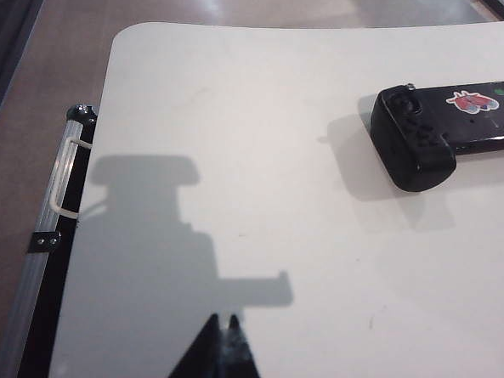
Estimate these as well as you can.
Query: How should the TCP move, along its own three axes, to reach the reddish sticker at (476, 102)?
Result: 8.7in right, 1.7in down, 12.2in forward
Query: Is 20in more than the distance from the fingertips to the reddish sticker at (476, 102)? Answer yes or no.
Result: yes
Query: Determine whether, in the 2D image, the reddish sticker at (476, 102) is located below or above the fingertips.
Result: above
